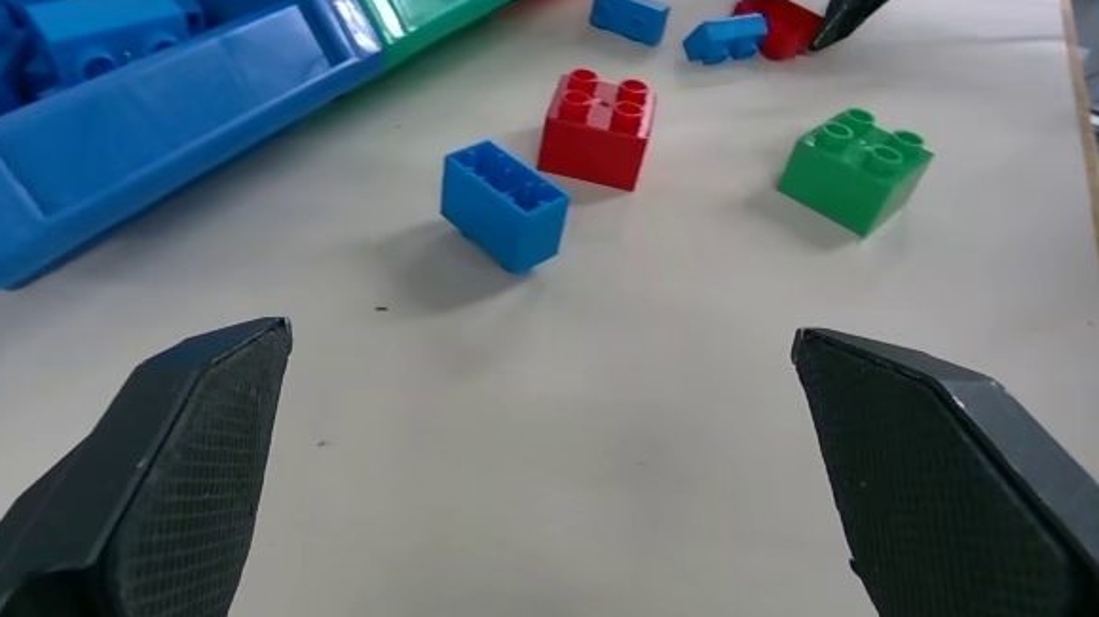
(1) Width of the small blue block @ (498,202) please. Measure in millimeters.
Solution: 23
